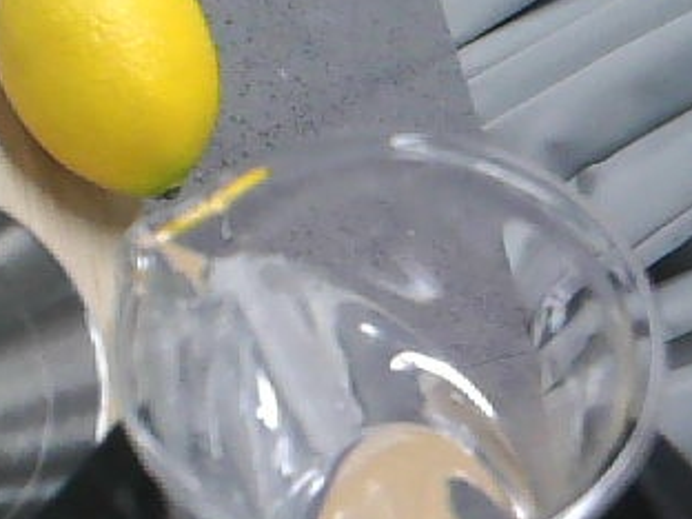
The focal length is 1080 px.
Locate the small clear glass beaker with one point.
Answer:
(391, 422)

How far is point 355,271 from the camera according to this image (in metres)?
0.123

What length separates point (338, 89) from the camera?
55.2cm

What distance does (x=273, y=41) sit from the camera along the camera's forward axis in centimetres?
51.8

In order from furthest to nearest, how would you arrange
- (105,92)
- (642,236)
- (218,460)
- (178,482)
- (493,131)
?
1. (493,131)
2. (642,236)
3. (105,92)
4. (218,460)
5. (178,482)

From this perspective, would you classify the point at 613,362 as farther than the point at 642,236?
No

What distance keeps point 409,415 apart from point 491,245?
26 mm

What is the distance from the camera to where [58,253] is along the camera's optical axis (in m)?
0.339

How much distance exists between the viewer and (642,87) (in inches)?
24.01

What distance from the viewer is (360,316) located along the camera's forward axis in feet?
0.411

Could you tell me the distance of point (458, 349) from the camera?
125 millimetres

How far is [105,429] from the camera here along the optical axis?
0.140 metres

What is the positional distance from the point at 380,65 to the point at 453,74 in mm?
89

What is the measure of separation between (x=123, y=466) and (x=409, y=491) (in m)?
0.040

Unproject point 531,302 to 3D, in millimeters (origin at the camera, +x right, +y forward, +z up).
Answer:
(21, 120, -5)

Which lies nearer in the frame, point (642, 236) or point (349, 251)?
point (349, 251)

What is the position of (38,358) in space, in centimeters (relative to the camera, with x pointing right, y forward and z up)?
(-3.8, 13.7, -1.2)
